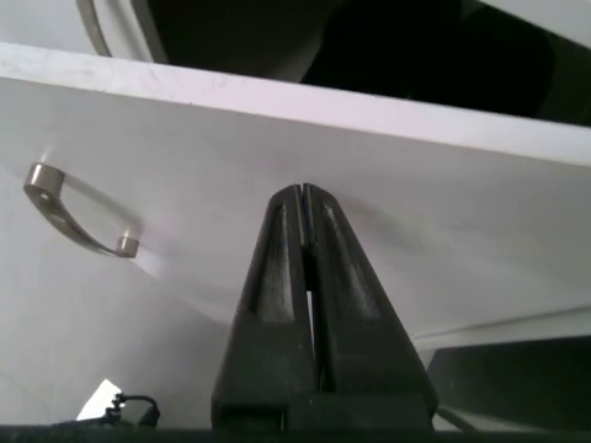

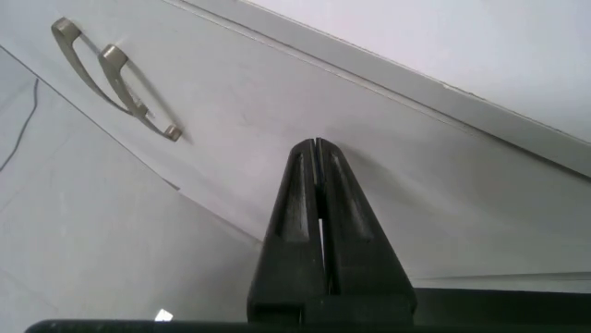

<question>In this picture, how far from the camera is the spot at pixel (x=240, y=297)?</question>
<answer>It's roughly 30.6 in from the lens.</answer>
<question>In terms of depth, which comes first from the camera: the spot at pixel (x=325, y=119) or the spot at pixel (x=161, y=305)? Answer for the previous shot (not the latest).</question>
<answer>It's the spot at pixel (x=325, y=119).</answer>
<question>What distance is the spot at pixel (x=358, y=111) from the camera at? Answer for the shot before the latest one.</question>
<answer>Looks like 4.6 in.</answer>
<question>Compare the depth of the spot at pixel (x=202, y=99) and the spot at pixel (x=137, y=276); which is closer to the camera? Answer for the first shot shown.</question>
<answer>the spot at pixel (x=202, y=99)</answer>
